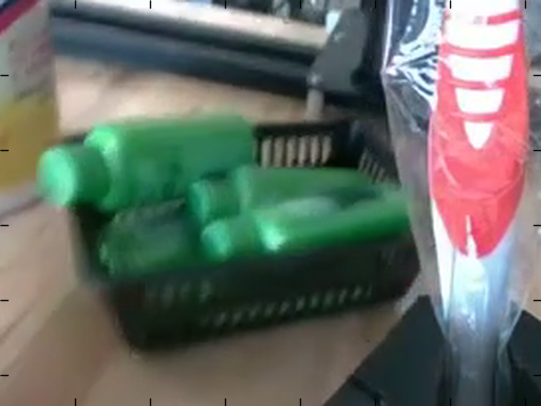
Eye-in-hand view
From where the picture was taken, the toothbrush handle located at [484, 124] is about 74mm away.
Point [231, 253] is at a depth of 260mm.
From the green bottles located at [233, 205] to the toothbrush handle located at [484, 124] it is 219mm.
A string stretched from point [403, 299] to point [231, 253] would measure 101mm.
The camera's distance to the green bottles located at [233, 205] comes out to 289mm.
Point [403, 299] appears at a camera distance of 316mm.
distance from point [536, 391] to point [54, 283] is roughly 278mm
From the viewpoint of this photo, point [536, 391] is 68mm away.
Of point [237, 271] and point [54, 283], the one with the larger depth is point [54, 283].
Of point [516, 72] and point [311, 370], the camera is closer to point [516, 72].
